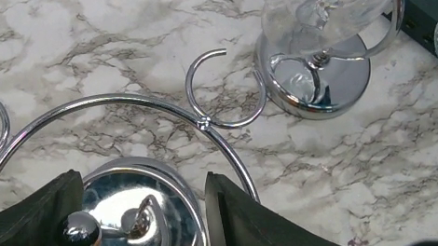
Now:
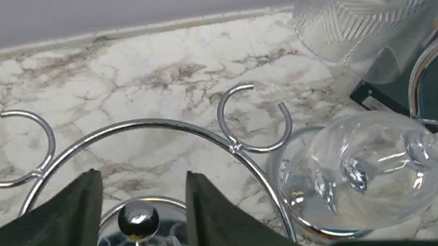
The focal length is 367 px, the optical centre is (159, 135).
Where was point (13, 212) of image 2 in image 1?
[13, 72]
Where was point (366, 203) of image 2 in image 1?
[325, 4]
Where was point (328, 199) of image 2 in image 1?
moved
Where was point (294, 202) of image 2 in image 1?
[278, 76]
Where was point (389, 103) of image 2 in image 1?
out of view
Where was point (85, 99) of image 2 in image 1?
out of view
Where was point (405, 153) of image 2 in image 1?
out of view
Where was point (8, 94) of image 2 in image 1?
out of view
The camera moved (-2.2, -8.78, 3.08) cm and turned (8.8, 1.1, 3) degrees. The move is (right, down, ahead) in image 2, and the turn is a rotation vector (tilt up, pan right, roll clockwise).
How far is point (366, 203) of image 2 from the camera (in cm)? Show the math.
Same point in image 1: (325, 4)
Lens distortion: small
Corrected for the turn = (325, 4) rotated by (-8.8, -1.1, -3) degrees = (304, 58)
Disparity in y = 58 − 203 = -145 px
Pixels from centre = 58 − 135 = -77 px
Depth = (focal length × move down − pixels from centre × move ahead) / disparity = (367 × (-8.78) − (-77) × 3.08) / (-145) = (-3222.26 − (-237.16)) / (-145) = -2985.1 / (-145) = 20.6 cm
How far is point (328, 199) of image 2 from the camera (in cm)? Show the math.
Same point in image 1: it moved, so can't triangulate
Estimated depth ≈ 22.0 cm
